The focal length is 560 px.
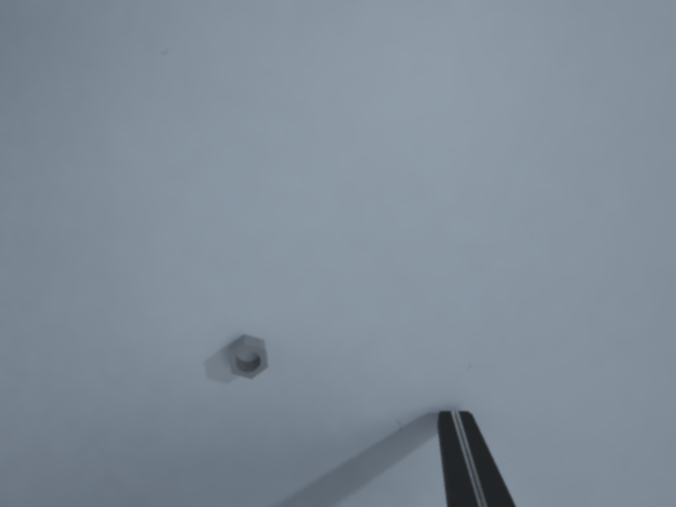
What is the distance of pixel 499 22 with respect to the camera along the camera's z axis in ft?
0.422

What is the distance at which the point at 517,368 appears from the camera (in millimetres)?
166

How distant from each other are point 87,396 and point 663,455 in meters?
0.183

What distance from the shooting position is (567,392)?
17.2 cm

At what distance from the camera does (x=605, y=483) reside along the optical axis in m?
0.189

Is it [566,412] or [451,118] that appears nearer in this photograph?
[451,118]

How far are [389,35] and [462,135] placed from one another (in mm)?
30

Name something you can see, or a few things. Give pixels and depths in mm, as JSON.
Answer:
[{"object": "nut", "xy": [247, 367], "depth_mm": 149}]

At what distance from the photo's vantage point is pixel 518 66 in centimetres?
13.3

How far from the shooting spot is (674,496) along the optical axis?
0.196 meters

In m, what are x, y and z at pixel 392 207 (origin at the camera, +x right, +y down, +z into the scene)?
(0.014, -0.012, 0.141)

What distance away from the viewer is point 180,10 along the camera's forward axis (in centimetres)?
11.8

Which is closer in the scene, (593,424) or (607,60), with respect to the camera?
(607,60)

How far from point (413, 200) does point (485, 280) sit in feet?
0.105

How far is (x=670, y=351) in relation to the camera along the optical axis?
0.172 metres

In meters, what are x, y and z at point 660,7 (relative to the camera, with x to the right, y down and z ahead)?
(0.076, -0.058, 0.133)

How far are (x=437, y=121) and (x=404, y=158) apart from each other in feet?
0.039

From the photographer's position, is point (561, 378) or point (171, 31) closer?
point (171, 31)
